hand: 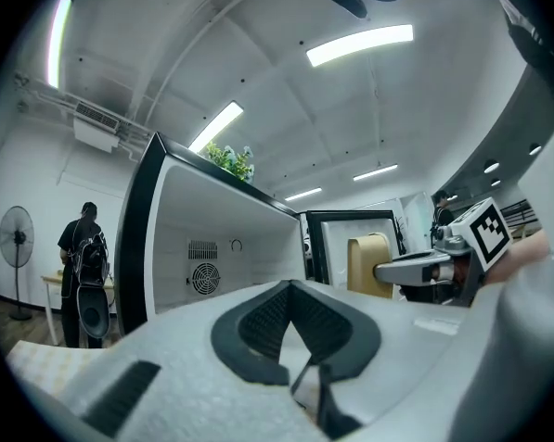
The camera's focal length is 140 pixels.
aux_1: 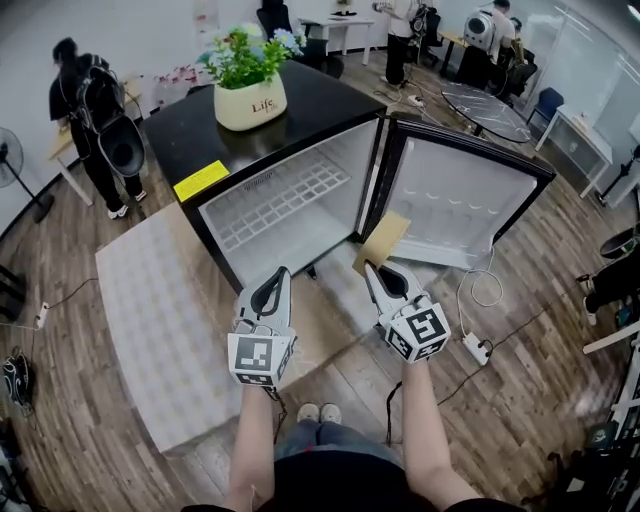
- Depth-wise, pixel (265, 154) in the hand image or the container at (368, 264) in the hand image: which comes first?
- The container at (368, 264) in the hand image
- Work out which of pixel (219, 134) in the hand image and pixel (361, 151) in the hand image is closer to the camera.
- Pixel (219, 134) in the hand image
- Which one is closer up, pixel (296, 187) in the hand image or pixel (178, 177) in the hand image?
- Pixel (178, 177) in the hand image
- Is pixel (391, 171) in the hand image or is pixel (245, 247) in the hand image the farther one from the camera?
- Pixel (391, 171) in the hand image
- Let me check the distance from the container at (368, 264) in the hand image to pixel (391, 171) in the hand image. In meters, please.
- 5.4 m
